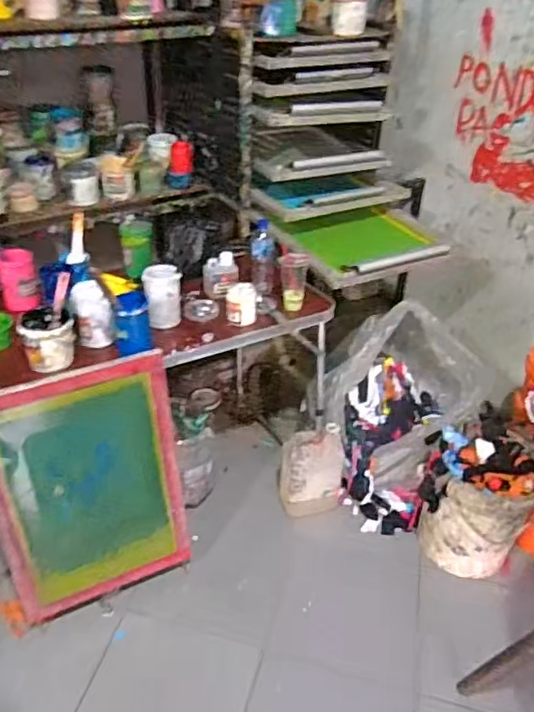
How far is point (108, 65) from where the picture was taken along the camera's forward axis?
228.0 cm

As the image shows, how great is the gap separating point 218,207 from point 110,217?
422mm

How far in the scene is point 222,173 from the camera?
2224mm

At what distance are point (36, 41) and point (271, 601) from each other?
1.725m

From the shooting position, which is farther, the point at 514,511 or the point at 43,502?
the point at 514,511

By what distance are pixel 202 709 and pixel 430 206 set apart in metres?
1.970

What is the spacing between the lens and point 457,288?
2.449 meters

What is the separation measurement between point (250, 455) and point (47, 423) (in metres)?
1.005

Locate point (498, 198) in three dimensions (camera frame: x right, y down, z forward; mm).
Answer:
(830, -567, 2181)

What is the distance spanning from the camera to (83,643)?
5.122ft

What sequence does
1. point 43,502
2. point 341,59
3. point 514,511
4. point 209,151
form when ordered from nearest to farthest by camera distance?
point 43,502 → point 514,511 → point 341,59 → point 209,151

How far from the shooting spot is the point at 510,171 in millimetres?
2085

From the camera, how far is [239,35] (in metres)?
1.856

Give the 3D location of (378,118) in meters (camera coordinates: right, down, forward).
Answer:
(0.364, -0.781, 1.977)

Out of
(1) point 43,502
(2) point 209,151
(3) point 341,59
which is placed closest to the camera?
(1) point 43,502

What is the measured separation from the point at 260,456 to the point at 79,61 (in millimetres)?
1624

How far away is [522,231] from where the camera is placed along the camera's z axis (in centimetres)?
212.4

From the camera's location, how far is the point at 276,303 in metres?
1.789

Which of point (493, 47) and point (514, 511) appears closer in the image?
point (514, 511)

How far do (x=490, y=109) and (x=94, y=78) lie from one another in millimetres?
1466

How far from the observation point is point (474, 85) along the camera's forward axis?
212.5 cm

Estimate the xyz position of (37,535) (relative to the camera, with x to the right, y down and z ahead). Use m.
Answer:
(-0.579, 0.453, 1.464)
